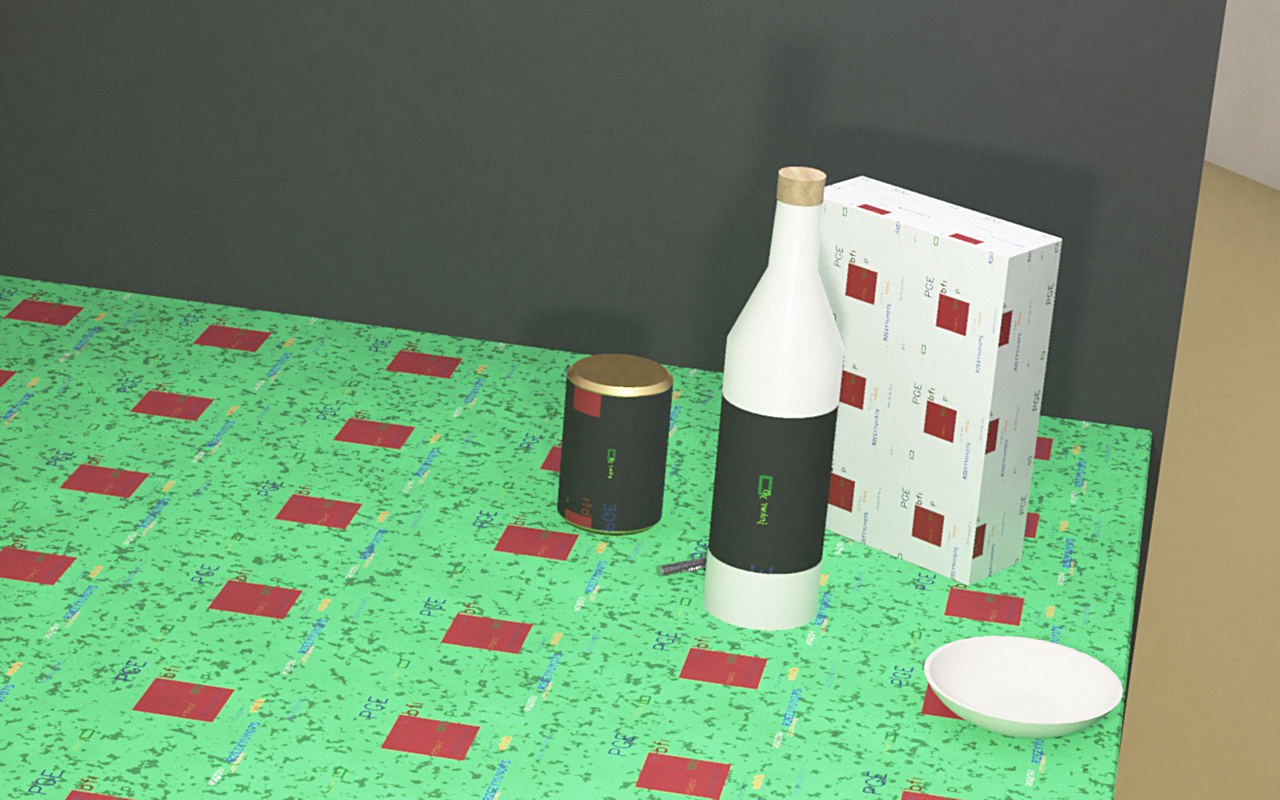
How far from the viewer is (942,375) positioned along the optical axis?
7.421ft

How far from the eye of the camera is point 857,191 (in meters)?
2.31

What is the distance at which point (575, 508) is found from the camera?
232.0 cm

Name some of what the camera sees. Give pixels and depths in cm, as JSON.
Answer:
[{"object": "bottle", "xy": [777, 429], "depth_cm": 214.6}, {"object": "bolt", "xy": [682, 566], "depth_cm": 226.3}]

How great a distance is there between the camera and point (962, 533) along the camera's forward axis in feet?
7.49

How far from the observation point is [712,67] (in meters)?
2.56

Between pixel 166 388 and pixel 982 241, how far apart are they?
658 millimetres

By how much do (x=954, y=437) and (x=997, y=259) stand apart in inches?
5.24

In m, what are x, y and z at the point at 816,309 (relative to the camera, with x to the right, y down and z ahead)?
(0.112, -0.058, 2.137)

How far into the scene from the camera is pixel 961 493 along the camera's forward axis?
7.461ft

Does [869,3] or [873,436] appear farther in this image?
[869,3]

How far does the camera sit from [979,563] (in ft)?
7.51

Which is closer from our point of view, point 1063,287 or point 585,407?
point 585,407

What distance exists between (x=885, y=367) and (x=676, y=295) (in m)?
0.37

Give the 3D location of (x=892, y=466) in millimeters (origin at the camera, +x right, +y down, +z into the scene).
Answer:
(174, 46, 2308)

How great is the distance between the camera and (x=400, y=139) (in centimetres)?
262.3

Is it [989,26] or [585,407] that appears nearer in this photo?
[585,407]

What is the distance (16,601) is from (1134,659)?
182.0 centimetres
